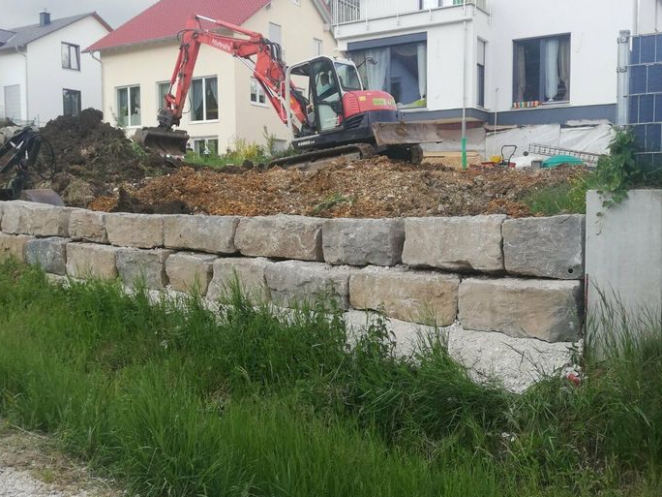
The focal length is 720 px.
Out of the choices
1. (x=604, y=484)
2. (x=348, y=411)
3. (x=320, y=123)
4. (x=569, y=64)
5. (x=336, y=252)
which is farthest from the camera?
(x=569, y=64)

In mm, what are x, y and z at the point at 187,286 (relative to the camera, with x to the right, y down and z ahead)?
(-1312, 345, 6591)

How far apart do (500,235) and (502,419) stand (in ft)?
3.89

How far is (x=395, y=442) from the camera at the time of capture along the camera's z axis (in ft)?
13.7

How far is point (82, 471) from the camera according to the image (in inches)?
158

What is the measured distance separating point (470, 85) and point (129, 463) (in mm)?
19696

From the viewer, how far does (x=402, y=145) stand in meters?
13.1

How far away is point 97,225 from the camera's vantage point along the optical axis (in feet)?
25.5

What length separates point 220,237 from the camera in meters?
6.44

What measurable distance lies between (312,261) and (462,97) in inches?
680

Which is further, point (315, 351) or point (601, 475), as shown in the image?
point (315, 351)

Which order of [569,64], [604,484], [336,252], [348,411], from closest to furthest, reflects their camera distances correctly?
[604,484], [348,411], [336,252], [569,64]

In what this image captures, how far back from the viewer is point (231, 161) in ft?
57.9

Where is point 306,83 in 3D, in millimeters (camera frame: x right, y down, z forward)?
(-724, -4855, 21264)

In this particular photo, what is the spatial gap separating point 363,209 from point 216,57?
22.2 meters

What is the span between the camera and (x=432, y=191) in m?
6.93

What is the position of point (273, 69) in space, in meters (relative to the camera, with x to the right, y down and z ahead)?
(-1.22, -3.80, 15.29)

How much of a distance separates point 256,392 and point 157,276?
2613 mm

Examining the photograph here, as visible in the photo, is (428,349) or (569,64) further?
(569,64)

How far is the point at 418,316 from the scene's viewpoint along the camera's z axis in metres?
5.00

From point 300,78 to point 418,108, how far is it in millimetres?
3923

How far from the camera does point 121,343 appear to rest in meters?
5.94

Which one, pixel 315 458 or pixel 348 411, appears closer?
pixel 315 458
